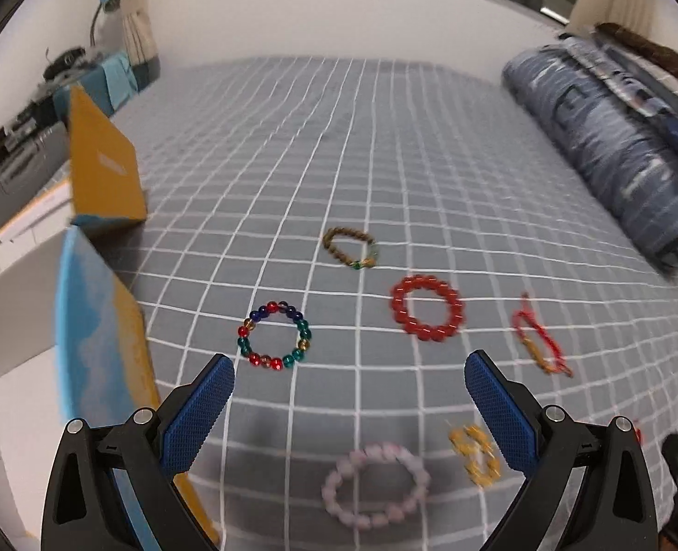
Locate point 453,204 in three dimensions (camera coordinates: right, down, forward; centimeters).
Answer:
(16.5, -10.4, 37.9)

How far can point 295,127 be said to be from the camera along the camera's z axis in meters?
0.53

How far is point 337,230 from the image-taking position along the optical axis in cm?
32.0

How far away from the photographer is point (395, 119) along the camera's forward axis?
1.908 feet

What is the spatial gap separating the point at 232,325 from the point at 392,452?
0.552 ft

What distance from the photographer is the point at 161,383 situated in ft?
0.65

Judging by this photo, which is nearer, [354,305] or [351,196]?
[354,305]

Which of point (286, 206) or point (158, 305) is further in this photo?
point (286, 206)

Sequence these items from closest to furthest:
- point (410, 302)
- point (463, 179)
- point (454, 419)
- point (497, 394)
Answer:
point (497, 394), point (454, 419), point (410, 302), point (463, 179)

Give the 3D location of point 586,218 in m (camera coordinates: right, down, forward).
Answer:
(0.487, -0.117, 0.398)

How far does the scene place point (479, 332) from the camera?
24.2cm

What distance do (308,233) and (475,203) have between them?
0.26m

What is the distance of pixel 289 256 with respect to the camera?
0.29 meters

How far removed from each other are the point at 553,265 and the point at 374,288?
0.26 meters

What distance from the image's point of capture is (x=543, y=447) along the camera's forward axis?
5.2 centimetres

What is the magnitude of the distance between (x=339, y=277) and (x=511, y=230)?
261 mm

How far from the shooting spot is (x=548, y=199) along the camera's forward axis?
419 mm
